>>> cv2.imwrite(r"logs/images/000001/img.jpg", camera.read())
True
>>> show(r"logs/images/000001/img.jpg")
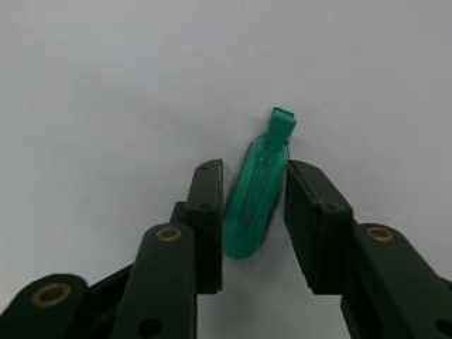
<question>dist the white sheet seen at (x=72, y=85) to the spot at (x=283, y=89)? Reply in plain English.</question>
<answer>Straight-line distance, the white sheet seen at (x=72, y=85) to the spot at (x=283, y=89): 7.5 cm.</answer>
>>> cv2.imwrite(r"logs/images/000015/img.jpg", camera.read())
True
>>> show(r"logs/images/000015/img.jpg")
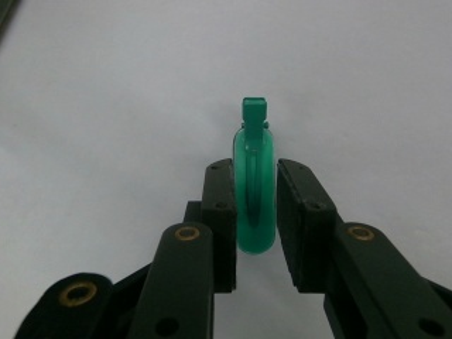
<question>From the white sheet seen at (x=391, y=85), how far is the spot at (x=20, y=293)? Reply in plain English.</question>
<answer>The white sheet seen at (x=391, y=85) and the spot at (x=20, y=293) are 18.6 cm apart.</answer>
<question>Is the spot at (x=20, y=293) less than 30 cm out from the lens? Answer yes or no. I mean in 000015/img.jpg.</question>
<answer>yes</answer>
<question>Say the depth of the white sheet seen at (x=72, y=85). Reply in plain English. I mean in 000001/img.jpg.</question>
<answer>The white sheet seen at (x=72, y=85) is at a depth of 11.1 cm.</answer>
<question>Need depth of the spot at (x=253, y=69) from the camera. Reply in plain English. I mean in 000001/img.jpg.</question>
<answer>The spot at (x=253, y=69) has a depth from the camera of 10.7 cm.</answer>
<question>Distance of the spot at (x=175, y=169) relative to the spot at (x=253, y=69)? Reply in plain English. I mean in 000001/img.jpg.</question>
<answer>The distance from the spot at (x=253, y=69) to the spot at (x=175, y=169) is 4.5 cm.</answer>
